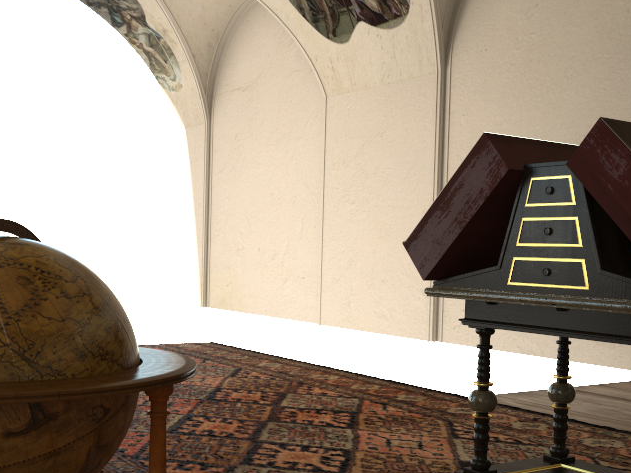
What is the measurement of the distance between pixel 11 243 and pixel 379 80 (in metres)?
12.7

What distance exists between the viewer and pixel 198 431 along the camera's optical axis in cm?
643

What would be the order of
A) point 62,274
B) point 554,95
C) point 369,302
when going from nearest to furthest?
point 62,274, point 554,95, point 369,302

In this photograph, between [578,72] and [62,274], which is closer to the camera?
[62,274]

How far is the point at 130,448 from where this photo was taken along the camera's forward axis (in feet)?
19.2

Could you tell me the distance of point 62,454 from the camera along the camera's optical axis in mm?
2585

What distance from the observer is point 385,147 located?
14897 millimetres

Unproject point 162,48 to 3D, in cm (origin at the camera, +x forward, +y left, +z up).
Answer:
(2015, 341, 418)

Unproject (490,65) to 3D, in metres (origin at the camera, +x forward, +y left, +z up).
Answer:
(13.05, -2.56, 2.49)

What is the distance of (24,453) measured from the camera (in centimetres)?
251

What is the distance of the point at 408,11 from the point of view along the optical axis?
546 inches

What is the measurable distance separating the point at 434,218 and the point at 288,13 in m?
12.2

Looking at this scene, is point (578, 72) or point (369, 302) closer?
point (578, 72)

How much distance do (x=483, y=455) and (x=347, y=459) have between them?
1.23m

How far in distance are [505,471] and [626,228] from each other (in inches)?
67.6

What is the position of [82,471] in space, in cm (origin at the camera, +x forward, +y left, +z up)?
(270, 71, -72)

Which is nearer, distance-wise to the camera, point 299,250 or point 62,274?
point 62,274

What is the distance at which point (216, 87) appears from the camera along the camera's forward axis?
2020 cm

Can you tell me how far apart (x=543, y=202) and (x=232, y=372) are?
237 inches

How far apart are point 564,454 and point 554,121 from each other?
7.77 m

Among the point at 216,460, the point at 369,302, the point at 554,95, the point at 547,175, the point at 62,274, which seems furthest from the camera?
the point at 369,302

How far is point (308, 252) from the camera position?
1689 centimetres

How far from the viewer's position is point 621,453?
6.01 meters
